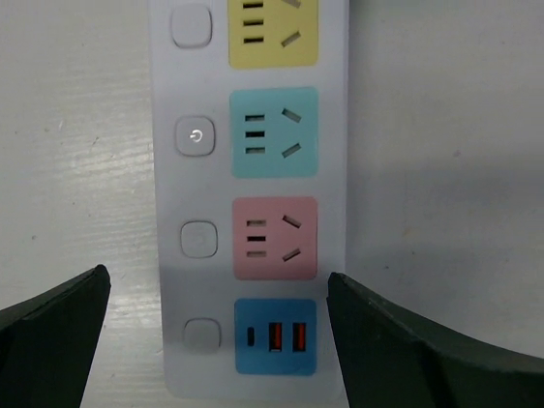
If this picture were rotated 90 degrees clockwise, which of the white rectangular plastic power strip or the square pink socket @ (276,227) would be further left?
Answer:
the square pink socket
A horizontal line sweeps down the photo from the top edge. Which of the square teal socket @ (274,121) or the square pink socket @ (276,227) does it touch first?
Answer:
the square teal socket
